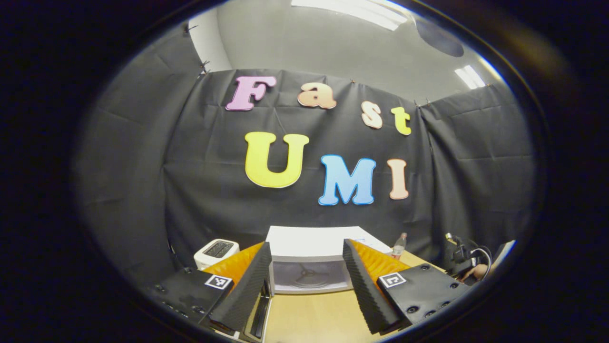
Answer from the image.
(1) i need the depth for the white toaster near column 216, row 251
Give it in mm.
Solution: 470mm
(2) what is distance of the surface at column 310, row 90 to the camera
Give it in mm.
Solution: 895mm
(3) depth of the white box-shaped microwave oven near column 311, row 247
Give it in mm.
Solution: 459mm
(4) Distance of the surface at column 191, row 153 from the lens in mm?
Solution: 704mm
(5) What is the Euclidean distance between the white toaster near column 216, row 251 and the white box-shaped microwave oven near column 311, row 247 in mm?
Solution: 389mm
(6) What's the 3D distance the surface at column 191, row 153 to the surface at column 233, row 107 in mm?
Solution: 416mm
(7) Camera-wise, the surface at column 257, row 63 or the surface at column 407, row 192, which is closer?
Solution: the surface at column 407, row 192
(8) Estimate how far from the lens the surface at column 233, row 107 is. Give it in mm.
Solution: 809mm
